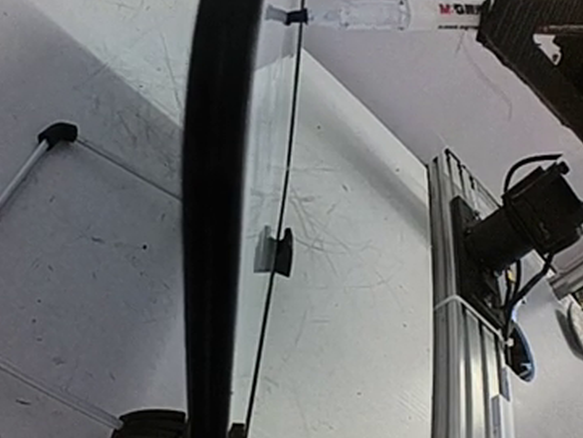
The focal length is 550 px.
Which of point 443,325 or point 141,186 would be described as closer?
point 141,186

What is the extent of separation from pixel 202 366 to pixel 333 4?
68.8cm

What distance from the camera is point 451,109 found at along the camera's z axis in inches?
28.89

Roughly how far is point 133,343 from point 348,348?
0.577 ft

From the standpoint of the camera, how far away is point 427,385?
0.431m

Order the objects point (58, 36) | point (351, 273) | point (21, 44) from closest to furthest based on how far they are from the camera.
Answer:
point (21, 44), point (58, 36), point (351, 273)

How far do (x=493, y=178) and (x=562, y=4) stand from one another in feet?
2.220

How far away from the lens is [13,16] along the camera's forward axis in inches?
13.10

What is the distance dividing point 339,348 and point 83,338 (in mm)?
193

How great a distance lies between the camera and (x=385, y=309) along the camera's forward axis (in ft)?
1.477

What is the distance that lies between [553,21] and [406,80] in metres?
0.585

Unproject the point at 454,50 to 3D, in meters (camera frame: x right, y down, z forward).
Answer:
(0.221, -0.217, 0.687)

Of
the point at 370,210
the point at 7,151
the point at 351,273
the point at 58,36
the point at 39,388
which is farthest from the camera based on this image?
the point at 370,210

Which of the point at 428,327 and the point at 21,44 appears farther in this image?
the point at 428,327

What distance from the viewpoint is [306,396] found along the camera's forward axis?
0.326 meters

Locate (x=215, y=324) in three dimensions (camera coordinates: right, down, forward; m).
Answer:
(-0.009, 0.012, 0.064)

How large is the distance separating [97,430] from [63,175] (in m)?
0.145

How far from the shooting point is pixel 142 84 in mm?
395

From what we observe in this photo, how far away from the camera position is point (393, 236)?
1.780ft

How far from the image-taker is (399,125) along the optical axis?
2.478 feet

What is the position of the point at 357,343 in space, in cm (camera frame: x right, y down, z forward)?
(5.0, 9.1, 39.6)

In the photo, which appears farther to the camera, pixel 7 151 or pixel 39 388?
pixel 7 151

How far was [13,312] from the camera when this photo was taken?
220 mm
